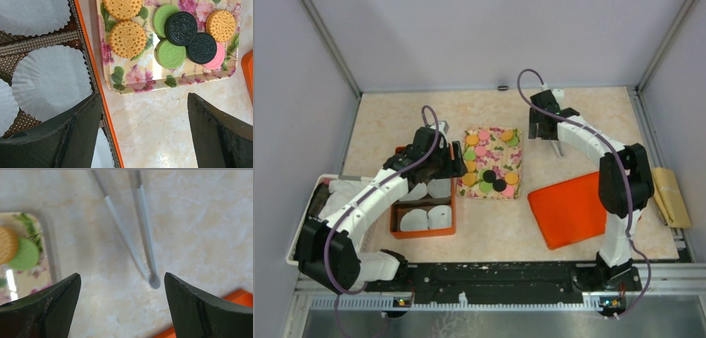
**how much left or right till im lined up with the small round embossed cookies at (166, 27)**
0.03 m right

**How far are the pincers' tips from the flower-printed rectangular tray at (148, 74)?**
0.14 m

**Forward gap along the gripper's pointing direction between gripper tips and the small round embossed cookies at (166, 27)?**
0.13 m

